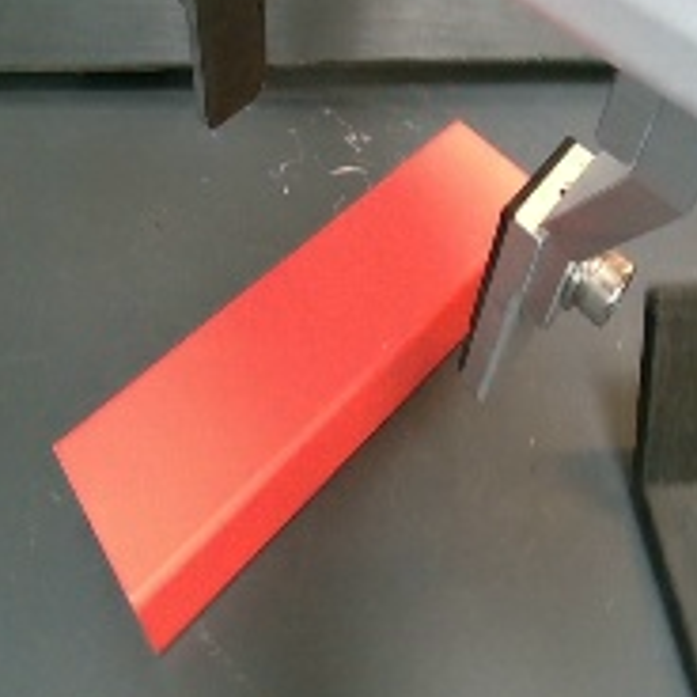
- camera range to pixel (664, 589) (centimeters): 16
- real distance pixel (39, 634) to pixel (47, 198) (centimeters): 12
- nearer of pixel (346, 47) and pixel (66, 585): pixel (66, 585)
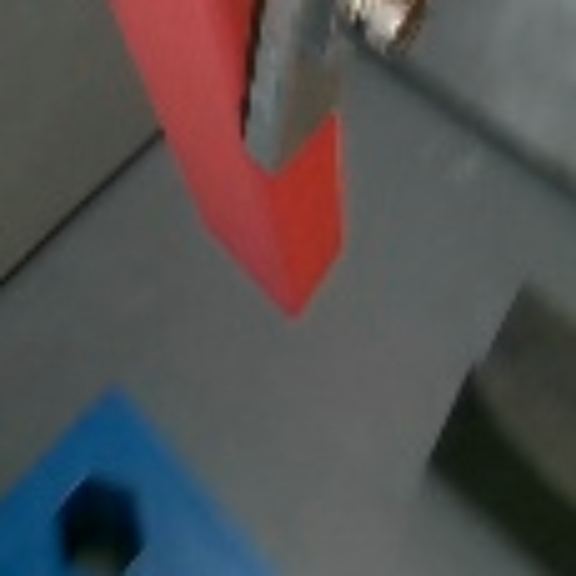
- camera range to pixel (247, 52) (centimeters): 12
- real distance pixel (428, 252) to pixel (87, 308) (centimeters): 24
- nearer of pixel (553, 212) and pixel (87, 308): pixel (87, 308)
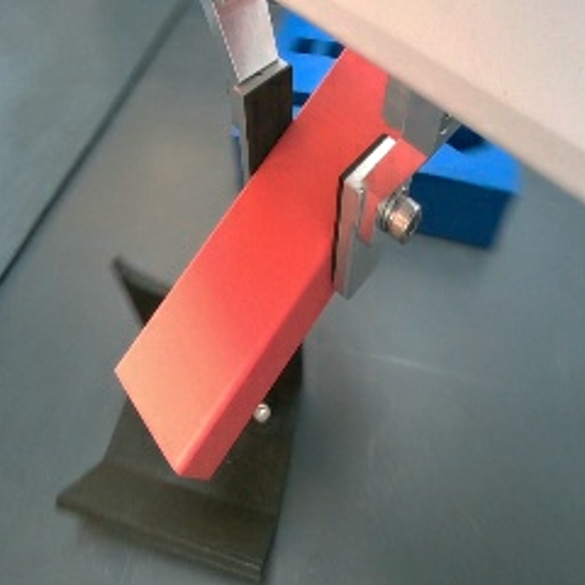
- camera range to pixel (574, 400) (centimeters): 26
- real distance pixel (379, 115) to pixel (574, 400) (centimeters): 23
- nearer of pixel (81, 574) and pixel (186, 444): pixel (186, 444)
